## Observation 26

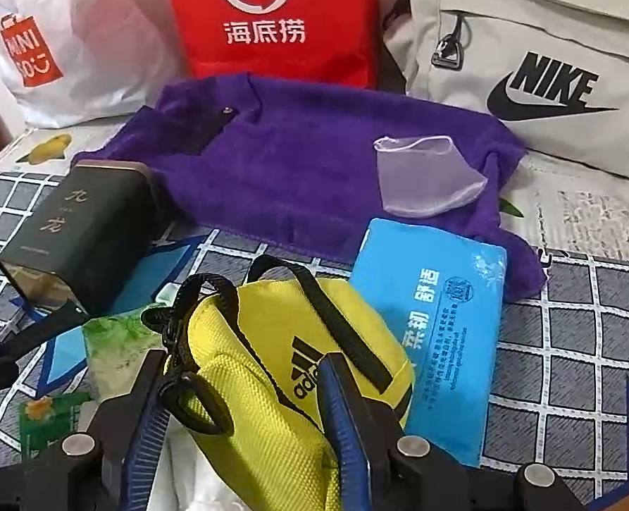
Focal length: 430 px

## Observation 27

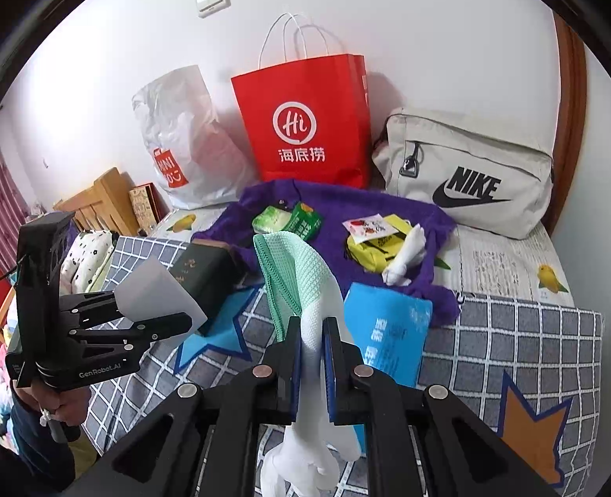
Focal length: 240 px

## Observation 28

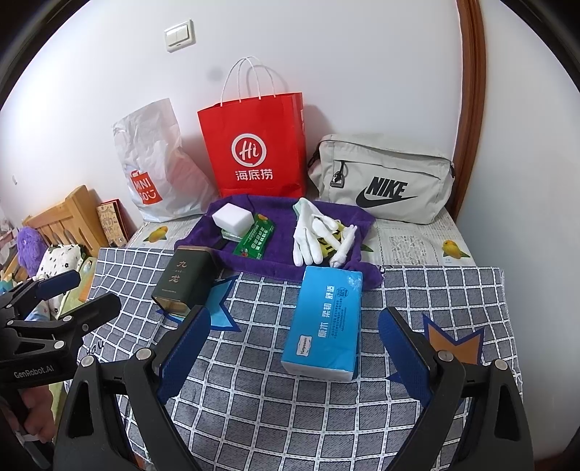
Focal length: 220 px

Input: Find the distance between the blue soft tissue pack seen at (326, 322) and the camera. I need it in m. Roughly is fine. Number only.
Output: 0.27
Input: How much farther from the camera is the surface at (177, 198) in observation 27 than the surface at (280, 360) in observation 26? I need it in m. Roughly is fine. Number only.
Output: 0.41
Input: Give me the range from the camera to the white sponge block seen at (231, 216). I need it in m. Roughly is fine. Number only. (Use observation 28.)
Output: 0.43
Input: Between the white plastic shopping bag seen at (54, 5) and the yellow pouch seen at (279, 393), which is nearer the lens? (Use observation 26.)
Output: yellow pouch
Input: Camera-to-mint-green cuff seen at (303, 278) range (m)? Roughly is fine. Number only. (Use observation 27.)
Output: 0.12
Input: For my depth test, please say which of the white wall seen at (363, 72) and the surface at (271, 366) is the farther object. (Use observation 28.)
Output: white wall seen at (363, 72)
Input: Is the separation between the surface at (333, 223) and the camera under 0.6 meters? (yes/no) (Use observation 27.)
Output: yes
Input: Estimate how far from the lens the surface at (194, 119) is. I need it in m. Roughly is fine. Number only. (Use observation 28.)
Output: 0.52
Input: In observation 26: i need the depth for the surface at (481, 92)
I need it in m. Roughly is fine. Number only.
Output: 0.39
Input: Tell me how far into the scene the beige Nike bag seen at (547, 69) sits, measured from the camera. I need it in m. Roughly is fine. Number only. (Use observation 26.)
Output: 0.35
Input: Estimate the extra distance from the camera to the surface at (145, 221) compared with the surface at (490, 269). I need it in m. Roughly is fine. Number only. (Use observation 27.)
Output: 0.56
